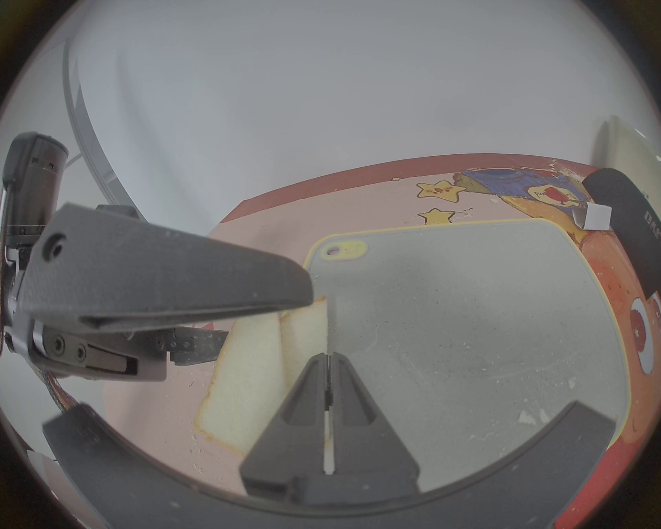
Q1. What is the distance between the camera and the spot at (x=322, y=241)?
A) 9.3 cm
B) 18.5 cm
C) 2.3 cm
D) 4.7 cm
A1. B

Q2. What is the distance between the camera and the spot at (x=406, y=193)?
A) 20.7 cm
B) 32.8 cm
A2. A

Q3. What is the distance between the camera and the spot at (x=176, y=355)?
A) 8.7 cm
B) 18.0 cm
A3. A

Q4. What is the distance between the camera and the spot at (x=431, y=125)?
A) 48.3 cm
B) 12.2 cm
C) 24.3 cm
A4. C

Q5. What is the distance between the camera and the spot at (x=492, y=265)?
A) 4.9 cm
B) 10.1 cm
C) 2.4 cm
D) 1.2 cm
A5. B

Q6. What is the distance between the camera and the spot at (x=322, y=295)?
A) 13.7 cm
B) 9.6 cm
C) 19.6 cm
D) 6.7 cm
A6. A

